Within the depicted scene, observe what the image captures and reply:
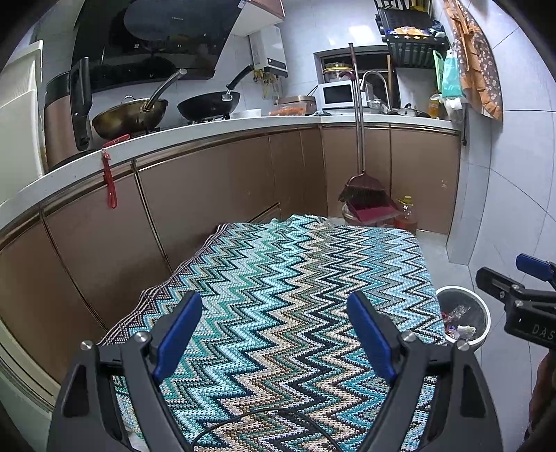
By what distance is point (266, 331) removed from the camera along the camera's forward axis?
31.1 centimetres

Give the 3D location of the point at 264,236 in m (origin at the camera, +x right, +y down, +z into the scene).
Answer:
(-0.029, 0.007, 0.580)

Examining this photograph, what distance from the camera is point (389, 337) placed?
0.072m

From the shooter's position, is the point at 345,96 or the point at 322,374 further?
the point at 345,96

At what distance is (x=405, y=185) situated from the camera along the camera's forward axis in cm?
112.1

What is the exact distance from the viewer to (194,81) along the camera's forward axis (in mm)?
1008

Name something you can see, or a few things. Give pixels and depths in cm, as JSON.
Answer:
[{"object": "zigzag-patterned tablecloth", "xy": [295, 295], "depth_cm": 37.4}, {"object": "white counter", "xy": [208, 128], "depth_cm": 56.5}]

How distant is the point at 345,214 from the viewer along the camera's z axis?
1118mm

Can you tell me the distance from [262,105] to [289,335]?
1786 millimetres

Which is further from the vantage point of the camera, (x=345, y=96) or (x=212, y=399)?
(x=345, y=96)

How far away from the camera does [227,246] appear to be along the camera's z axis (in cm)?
57.3

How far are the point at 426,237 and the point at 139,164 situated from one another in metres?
1.548

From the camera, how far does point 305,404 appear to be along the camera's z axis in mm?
196

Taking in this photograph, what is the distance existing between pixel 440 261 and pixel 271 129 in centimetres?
119.9

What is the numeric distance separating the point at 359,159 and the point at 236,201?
2.323ft

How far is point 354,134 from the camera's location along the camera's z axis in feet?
3.785

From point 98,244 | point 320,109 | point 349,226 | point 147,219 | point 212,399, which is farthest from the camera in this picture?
point 320,109

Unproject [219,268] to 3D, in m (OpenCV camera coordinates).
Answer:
(-0.130, 0.080, 0.485)
